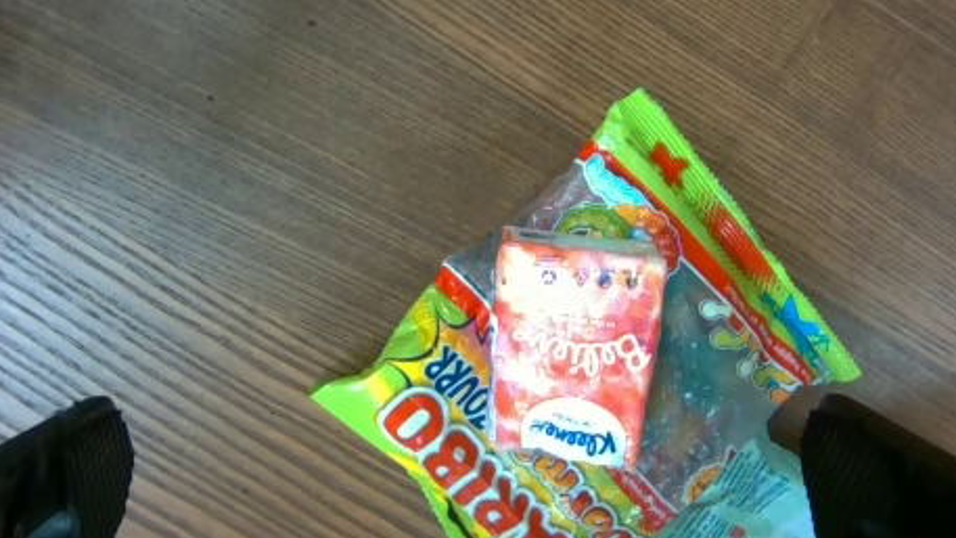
**Question:** For alignment with the Haribo bag near 532,509, would you move the gripper left or right?
**Answer:** right

**Question:** Would a 200 millimeters advance of the TCP along its approach vector fall short of the Haribo bag near 532,509? True or false?
**Answer:** false

